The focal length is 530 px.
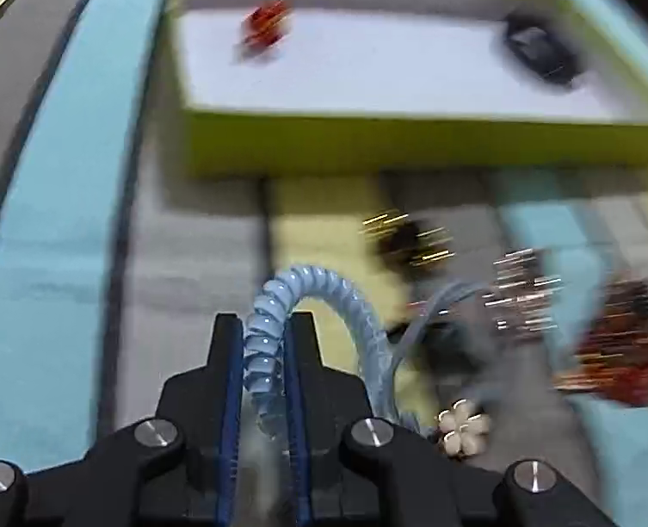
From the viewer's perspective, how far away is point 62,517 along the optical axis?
6.2cm

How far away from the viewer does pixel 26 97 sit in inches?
8.16

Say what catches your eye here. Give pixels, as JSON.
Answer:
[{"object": "light blue spiral hair tie", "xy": [338, 305]}]

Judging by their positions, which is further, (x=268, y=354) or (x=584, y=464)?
(x=584, y=464)

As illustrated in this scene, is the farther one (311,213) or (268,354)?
(311,213)

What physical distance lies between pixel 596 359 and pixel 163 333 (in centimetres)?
15.5

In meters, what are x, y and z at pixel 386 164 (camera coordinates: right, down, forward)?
(0.027, -0.041, 0.219)

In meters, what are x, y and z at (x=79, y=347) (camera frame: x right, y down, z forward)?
(-0.075, 0.028, 0.151)

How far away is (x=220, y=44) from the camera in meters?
0.256

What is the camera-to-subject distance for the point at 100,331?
156 millimetres

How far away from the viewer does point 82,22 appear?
9.86 inches

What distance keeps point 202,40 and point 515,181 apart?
17.6 cm

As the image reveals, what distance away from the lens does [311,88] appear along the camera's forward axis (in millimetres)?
246

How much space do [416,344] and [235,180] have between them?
3.67 inches

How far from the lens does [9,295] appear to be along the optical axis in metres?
0.153

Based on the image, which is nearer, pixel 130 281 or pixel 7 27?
pixel 130 281

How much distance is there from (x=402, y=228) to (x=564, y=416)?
0.092 metres

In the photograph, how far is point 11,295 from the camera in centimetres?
15.4
